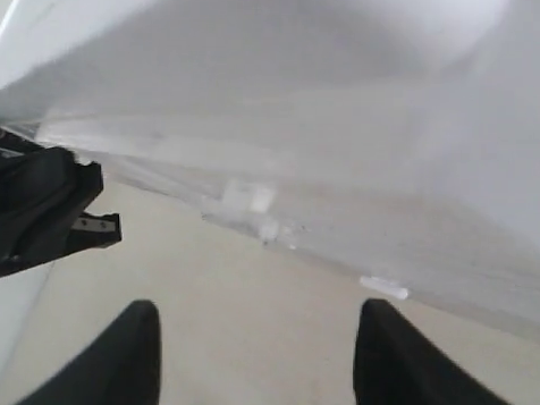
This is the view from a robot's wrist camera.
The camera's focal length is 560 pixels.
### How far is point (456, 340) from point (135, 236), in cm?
47.4 centimeters

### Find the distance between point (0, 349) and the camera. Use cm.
About 86.8 centimeters.

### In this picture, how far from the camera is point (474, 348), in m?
Maybe 0.273 meters.

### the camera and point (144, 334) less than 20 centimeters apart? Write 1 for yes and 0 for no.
1

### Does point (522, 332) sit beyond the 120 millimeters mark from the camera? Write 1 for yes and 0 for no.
1

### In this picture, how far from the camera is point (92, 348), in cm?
9.4 centimeters, roughly.

